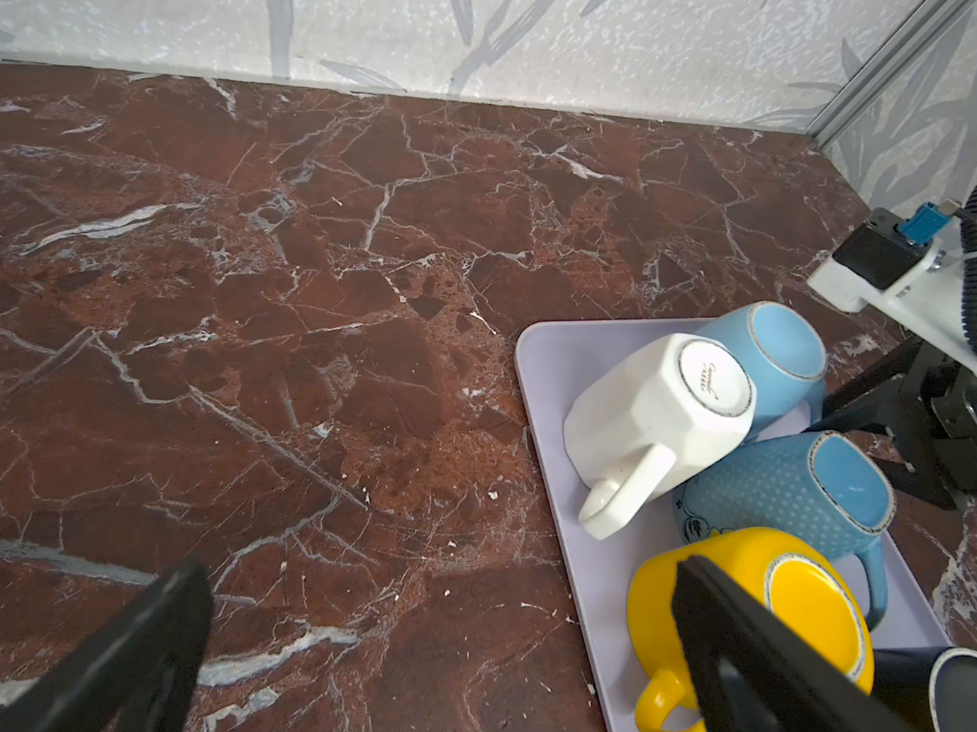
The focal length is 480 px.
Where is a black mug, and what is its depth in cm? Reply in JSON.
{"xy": [953, 691], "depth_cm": 22.5}
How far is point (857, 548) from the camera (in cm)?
26.2
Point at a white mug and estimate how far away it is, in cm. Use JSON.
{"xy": [655, 422], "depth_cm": 27.7}
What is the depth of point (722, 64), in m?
0.645
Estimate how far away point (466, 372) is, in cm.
37.3
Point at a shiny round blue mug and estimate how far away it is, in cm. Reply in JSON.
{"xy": [773, 342], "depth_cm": 31.4}
